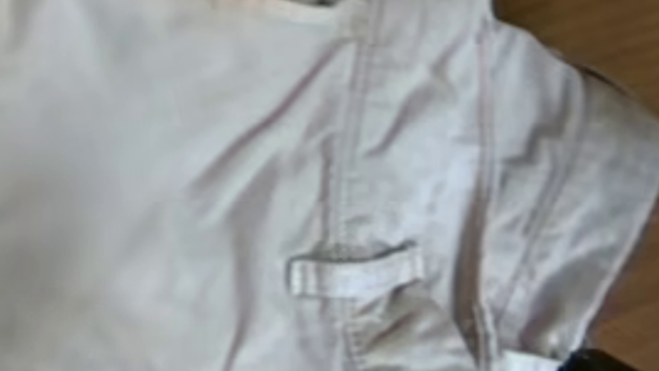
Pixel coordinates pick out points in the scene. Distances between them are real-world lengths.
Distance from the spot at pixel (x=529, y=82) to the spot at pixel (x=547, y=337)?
Roughly 10.2 cm in a straight line.
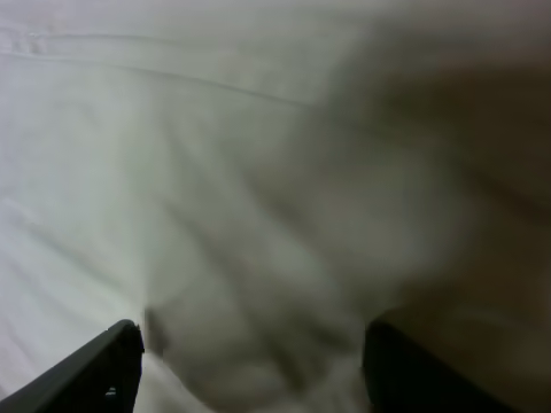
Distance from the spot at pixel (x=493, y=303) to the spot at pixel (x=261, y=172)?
Roughly 6.8 cm in a straight line.
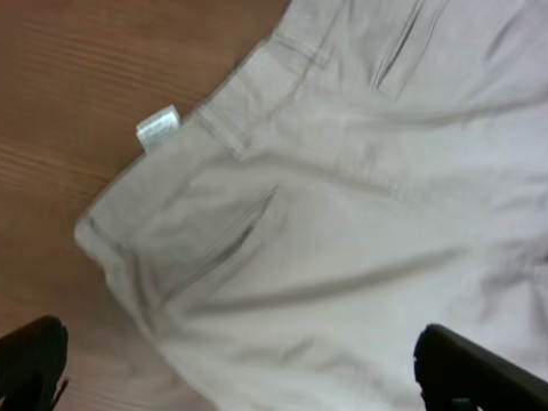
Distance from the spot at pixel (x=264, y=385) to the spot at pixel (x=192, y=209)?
Roughly 17.2 cm in a straight line.
